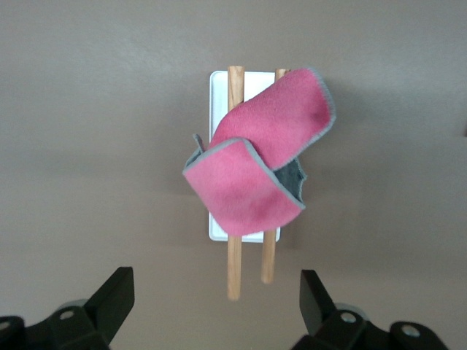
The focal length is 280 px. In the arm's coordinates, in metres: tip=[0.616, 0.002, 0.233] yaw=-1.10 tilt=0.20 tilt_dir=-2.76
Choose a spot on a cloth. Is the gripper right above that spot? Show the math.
Cloth: pixel (260, 164)
Spot straight below the gripper: (226, 211)
Gap right in the image ~ 0.031 m
Gap up in the image ~ 0.047 m
Image right, in the arm's axes = (cos(yaw), sin(yaw)) = (cos(-1.10), sin(-1.10)) = (0.454, -0.891)
Image up, in the arm's axes = (-sin(yaw), cos(yaw)) = (0.891, 0.454)
Move = gap right * image right + gap up * image up = 0.031 * (0.454, -0.891) + 0.047 * (0.891, 0.454) = (0.056, -0.006) m
New position = tip + move = (0.616, 0.002) + (0.056, -0.006) = (0.672, -0.004) m
Distance to move = sqrt(0.056**2 + (-0.006)**2) = 0.056 m
Lined up (within 0.02 m)? 0.056 >= 0.02, so no
